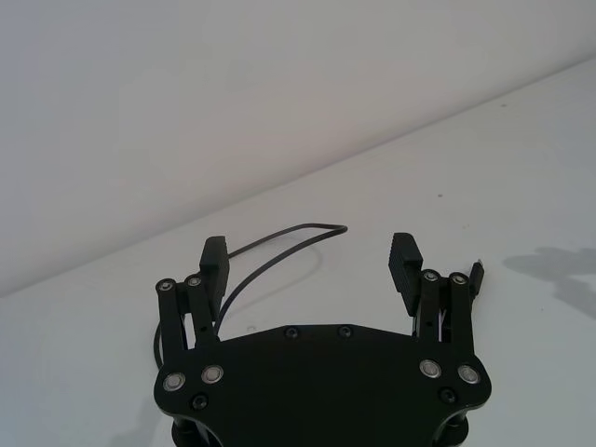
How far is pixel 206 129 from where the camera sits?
1.444 ft

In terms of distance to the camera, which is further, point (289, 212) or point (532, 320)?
point (289, 212)

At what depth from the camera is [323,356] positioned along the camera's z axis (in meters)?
0.106

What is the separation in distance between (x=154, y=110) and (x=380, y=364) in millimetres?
388

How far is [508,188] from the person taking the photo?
1.327ft

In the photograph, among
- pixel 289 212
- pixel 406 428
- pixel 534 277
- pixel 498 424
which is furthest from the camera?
pixel 289 212

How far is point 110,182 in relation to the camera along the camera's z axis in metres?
0.427

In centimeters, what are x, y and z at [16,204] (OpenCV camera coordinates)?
(-31.1, -1.5, 39.8)

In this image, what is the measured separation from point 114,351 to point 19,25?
0.303 meters

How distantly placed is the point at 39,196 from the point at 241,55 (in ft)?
0.903

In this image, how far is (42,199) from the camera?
407 millimetres

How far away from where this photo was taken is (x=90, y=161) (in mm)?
407

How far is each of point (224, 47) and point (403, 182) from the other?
260 mm

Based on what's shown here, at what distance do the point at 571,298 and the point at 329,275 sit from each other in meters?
0.191

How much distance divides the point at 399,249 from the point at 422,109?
46.2cm

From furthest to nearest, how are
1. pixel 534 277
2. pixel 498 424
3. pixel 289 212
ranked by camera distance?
pixel 289 212, pixel 534 277, pixel 498 424

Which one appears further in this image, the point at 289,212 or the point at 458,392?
the point at 289,212

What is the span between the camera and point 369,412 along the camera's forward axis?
0.091m

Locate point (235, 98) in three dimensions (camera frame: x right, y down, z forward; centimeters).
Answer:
(-7.6, -14.2, 43.4)

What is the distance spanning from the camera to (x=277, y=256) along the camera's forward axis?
0.363m

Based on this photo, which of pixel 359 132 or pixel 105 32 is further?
pixel 359 132

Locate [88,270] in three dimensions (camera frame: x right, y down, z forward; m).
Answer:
(-0.246, 0.061, 0.424)

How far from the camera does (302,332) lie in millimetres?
113
